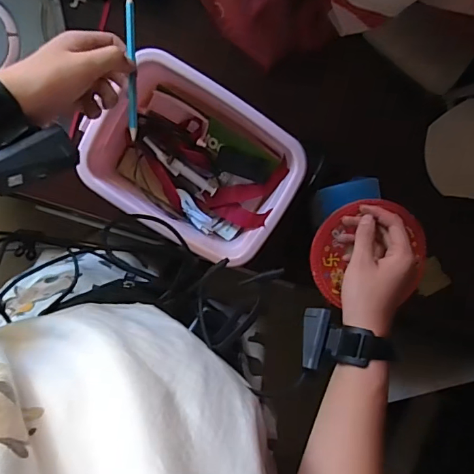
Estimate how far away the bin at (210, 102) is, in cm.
58.8
